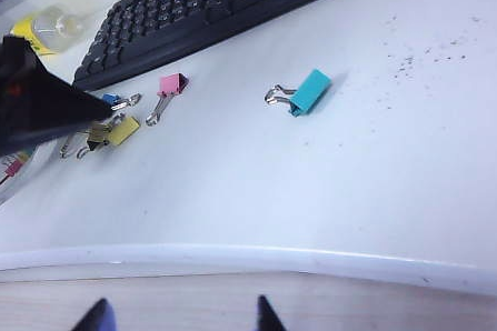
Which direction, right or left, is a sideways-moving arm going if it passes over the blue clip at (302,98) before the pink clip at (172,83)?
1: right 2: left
2: left

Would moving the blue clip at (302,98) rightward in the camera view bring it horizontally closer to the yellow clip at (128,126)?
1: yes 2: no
2: no

